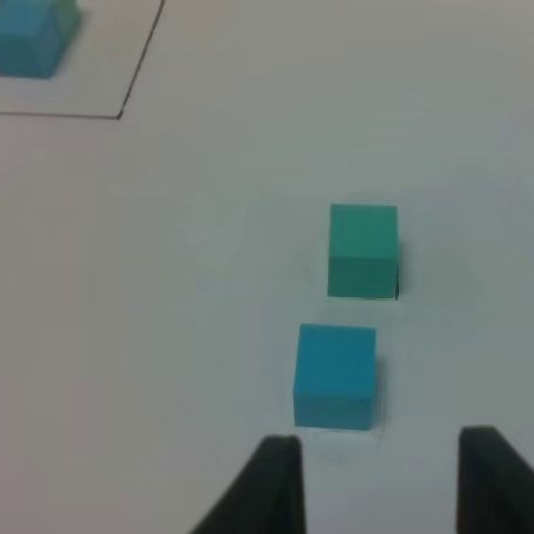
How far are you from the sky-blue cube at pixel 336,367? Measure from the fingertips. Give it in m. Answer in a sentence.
It measures 0.248 metres.
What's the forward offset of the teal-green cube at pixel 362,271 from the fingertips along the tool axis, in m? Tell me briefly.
0.292 metres more.
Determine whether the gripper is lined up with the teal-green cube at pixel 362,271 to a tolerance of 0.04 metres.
no
